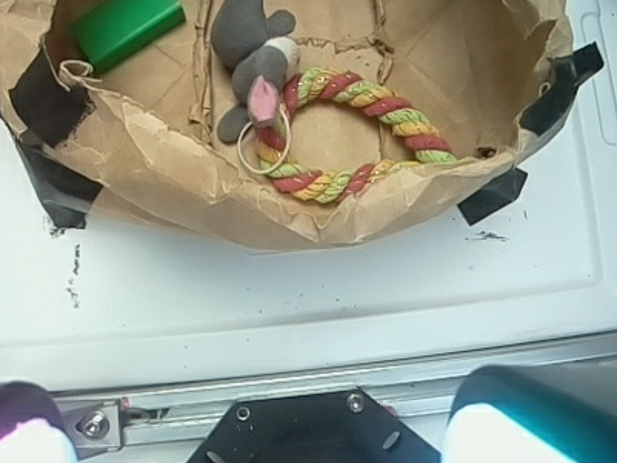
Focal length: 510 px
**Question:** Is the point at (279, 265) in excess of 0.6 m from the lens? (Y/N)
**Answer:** N

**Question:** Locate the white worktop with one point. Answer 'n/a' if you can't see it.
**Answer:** (280, 306)

